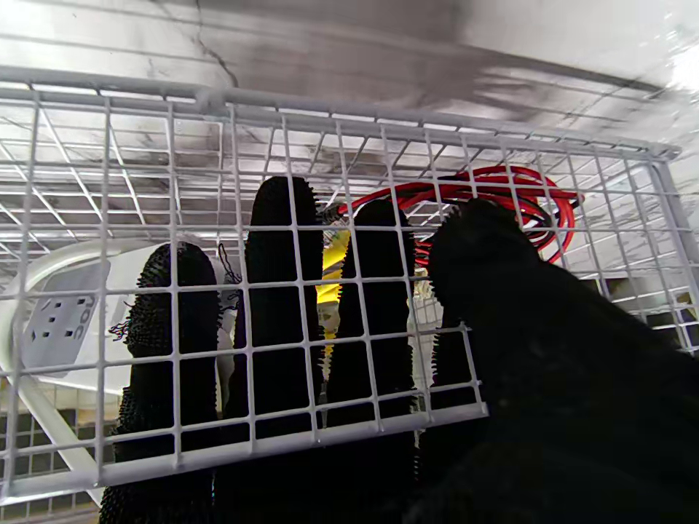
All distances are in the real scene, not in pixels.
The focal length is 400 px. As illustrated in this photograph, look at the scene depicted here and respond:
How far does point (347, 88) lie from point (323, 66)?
0.013 metres

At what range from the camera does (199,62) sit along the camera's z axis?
0.115m

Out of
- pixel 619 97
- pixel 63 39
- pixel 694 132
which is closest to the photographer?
pixel 63 39

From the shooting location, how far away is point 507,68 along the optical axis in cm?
13.3

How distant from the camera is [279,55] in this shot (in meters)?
0.116

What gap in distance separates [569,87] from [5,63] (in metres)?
0.180

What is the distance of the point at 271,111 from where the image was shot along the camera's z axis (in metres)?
0.121

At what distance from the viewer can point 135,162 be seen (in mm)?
161

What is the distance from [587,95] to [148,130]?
0.538ft

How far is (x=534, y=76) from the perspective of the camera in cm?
13.8

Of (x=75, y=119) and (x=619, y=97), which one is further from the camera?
(x=619, y=97)

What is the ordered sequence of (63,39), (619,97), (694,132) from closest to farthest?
(63,39), (619,97), (694,132)

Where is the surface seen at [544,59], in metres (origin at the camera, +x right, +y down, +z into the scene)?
(0.064, -0.066, 0.131)

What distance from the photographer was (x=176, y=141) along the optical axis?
15.1 centimetres

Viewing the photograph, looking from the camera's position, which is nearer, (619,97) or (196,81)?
(196,81)

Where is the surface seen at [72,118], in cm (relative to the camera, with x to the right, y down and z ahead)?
(-9.1, -4.7, 13.0)

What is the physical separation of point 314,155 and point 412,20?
0.070 meters

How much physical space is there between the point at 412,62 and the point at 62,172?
0.142m

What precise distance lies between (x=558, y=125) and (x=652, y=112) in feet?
0.133

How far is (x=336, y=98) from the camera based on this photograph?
0.139m

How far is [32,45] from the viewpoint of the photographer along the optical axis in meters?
0.102

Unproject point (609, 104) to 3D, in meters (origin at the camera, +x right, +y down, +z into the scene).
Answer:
(0.104, -0.063, 0.160)

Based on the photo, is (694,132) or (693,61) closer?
(693,61)
